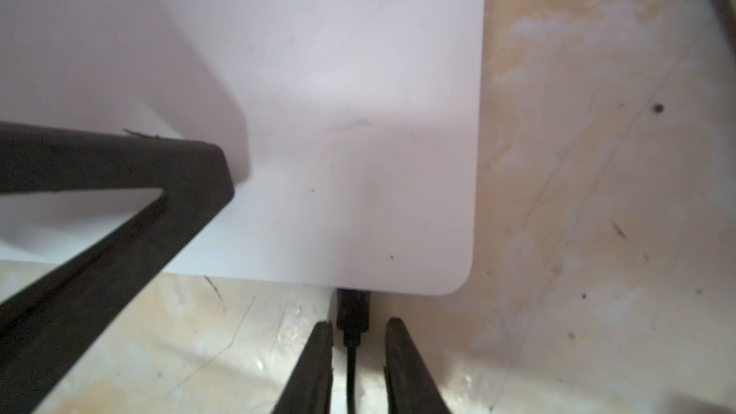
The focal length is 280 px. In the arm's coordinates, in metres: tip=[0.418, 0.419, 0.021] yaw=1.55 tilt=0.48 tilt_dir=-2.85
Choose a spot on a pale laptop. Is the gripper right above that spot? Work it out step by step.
Pale laptop: pixel (341, 111)
Spot straight below the gripper: (356, 345)
Error right in the image ~ -0.002 m
Error up in the image ~ 0.070 m
Image right, in the arm's axes = (cos(yaw), sin(yaw)) = (cos(1.55), sin(1.55)) = (0.021, 1.000)
Image up, in the arm's axes = (-sin(yaw), cos(yaw)) = (-1.000, 0.021)
Move = error right * image right + error up * image up = -0.002 * (0.021, 1.000) + 0.070 * (-1.000, 0.021) = (-0.070, -0.001) m
Target = tip + move = (0.418, 0.419) + (-0.070, -0.001) = (0.348, 0.418) m
Distance to move = sqrt((-0.070)**2 + (-0.001)**2) = 0.070 m
Lined up (within 0.02 m)? 0.070 >= 0.02, so no
